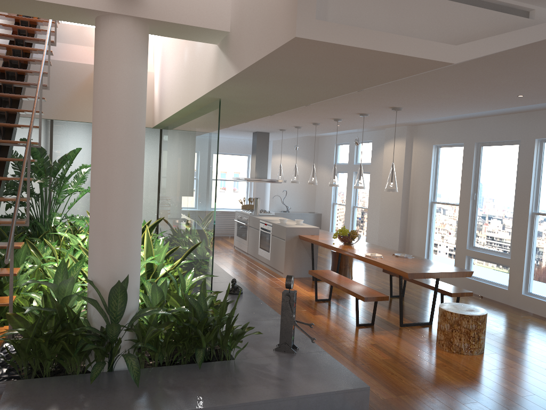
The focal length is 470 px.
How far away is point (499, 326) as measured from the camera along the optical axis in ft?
18.5

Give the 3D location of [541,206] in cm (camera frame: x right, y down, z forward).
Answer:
(363, 2, 639)

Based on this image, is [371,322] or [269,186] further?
[269,186]

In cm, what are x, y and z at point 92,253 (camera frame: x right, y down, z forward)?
(-114, 31, 299)

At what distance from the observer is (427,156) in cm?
843

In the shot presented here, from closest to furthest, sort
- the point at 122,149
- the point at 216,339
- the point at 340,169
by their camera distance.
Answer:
the point at 122,149 → the point at 216,339 → the point at 340,169

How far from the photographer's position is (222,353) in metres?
3.27

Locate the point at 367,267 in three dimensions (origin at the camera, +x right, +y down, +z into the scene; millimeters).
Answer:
(1800, 1188, 9043)

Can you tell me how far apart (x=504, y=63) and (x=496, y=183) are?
4187 millimetres

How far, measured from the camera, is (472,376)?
4139 millimetres

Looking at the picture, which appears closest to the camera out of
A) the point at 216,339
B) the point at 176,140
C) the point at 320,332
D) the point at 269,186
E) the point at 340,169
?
the point at 216,339

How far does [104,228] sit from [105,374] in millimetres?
903

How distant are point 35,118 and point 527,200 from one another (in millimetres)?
6891

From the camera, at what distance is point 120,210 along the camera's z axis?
2955mm

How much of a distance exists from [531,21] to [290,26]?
154 centimetres

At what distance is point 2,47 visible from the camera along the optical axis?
5543 mm

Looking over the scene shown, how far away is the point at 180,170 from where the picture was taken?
18.2 feet

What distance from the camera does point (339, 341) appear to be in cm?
482

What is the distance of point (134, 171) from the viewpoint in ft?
9.81

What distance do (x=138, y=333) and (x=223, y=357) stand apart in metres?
0.68

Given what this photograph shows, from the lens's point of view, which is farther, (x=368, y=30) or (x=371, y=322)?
(x=371, y=322)

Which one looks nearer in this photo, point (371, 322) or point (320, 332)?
point (320, 332)

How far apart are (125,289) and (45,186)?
3.27 metres
